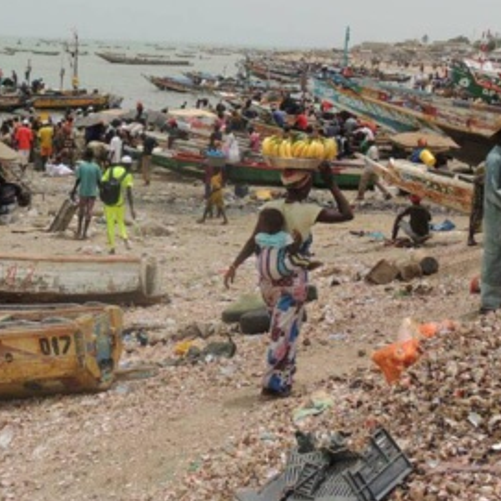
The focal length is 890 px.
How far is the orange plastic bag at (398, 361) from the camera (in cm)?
527.7
